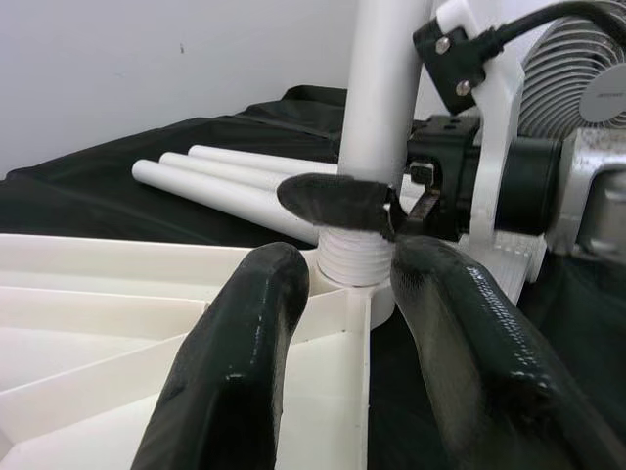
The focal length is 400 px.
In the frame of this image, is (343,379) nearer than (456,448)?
No

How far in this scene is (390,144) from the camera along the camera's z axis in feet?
0.650

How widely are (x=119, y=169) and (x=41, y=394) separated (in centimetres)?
33.0

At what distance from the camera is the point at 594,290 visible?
263 mm

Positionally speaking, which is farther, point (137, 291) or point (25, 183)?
point (25, 183)

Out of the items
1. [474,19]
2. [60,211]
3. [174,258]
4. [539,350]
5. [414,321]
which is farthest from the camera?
[60,211]

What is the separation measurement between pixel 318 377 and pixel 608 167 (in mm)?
156

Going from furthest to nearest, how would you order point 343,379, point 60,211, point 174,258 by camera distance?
point 60,211 → point 174,258 → point 343,379

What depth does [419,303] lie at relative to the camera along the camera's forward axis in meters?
0.085

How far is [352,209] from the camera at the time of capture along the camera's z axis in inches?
7.86

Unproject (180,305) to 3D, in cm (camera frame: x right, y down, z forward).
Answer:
(-7.5, 4.0, 21.9)

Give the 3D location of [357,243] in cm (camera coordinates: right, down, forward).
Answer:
(2.2, 0.6, 21.4)

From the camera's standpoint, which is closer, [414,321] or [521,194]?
[414,321]

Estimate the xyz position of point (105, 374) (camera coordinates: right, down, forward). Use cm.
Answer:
(-9.7, 6.5, 18.1)

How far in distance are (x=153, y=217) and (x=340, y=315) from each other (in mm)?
224

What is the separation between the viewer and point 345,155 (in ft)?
0.692

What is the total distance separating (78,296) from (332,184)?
15.7cm

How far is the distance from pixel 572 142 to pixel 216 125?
1.653 feet

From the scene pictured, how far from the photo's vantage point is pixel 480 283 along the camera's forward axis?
0.229 feet

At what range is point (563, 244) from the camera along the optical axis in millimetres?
177

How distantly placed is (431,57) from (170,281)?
21.0 centimetres

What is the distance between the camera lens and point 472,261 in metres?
0.077

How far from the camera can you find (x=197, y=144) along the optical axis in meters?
0.522
